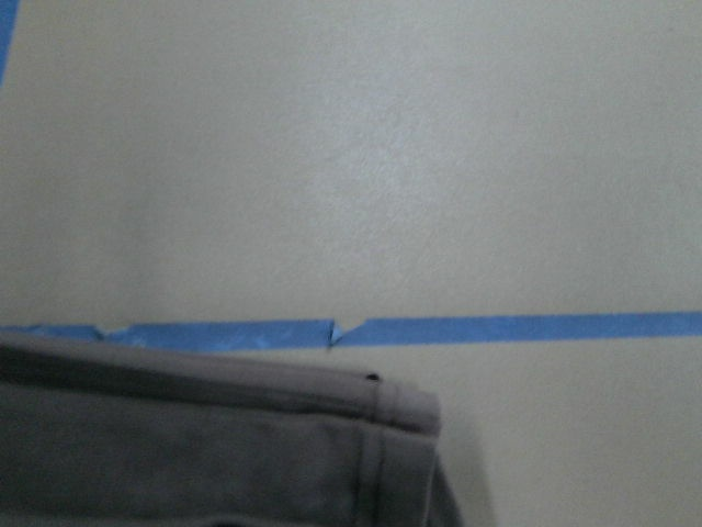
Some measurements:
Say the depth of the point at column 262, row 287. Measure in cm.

18.3

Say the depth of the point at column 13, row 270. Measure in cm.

16.8

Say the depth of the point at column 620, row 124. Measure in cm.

24.6

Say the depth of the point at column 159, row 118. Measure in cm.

20.1

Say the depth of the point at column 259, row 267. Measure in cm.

18.5

